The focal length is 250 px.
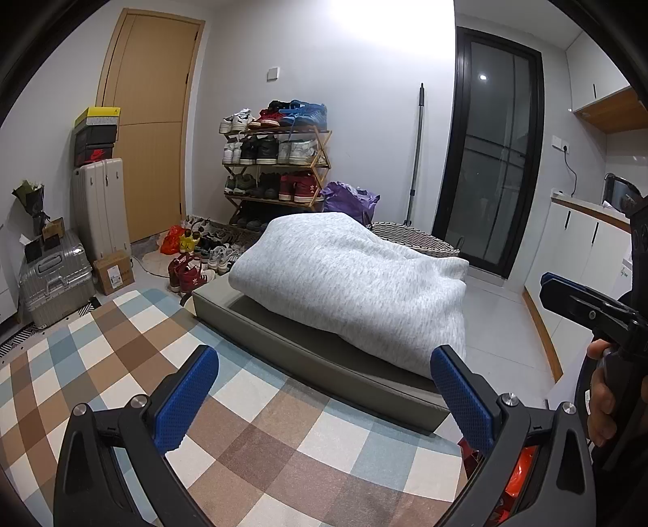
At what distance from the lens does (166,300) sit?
37.1cm

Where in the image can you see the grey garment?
(348, 283)

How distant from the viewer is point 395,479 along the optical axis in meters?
0.178

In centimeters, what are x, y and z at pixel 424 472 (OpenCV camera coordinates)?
(10.1, 19.6, 18.1)

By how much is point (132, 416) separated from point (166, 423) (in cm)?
1.2

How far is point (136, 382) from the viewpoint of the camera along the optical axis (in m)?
0.231

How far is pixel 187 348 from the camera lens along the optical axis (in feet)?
0.991

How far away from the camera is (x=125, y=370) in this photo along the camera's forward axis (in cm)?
23.7

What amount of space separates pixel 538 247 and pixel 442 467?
5.322 ft

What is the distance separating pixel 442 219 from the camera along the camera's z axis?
1364mm

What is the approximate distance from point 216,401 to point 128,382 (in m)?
0.138

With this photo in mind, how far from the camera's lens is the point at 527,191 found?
1.087 meters

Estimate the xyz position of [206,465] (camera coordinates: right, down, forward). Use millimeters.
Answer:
(-108, 172, 162)

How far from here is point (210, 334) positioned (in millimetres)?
334
